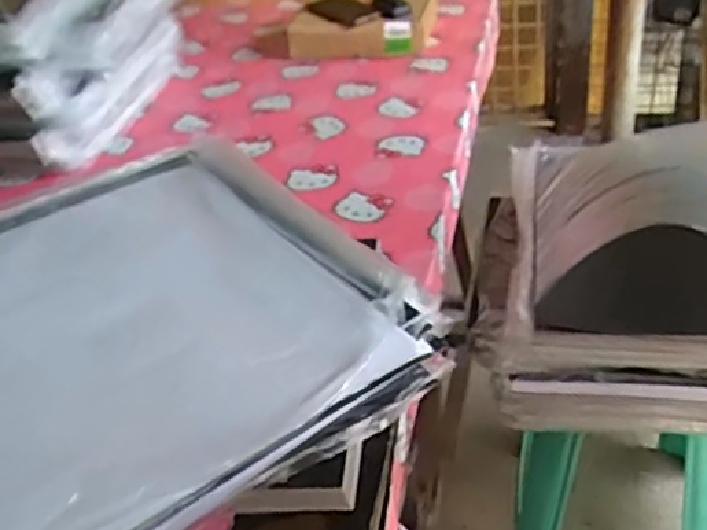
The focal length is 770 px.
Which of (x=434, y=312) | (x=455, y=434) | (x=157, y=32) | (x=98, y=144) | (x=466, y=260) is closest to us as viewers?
(x=434, y=312)

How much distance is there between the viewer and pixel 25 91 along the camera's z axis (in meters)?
1.218

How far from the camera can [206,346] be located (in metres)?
0.760

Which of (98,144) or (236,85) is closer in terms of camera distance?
(98,144)

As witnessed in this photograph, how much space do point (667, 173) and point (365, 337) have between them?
2.045 feet

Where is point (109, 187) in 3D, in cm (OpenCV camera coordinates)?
(-31.2, -9.9, 100.1)

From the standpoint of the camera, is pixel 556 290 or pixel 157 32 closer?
pixel 556 290

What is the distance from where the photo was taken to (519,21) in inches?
78.02

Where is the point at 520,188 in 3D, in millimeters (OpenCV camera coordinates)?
(305, -138, 1396)

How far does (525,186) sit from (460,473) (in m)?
0.696

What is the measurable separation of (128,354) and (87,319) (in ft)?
0.254

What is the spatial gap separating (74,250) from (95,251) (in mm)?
26

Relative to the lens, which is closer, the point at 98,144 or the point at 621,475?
the point at 98,144

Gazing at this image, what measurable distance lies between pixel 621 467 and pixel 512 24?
114.2 cm

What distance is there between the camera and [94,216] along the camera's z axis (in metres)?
0.945

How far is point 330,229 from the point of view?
85.4 cm

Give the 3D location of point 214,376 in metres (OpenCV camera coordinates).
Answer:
(-0.131, 0.106, 0.731)

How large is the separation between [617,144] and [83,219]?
881mm

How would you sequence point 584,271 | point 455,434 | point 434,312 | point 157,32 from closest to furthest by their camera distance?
point 434,312
point 584,271
point 157,32
point 455,434

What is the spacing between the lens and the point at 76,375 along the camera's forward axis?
74.6 centimetres

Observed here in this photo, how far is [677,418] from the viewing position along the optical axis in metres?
1.067

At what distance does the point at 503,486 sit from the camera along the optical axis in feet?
5.596

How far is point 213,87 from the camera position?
1555 millimetres
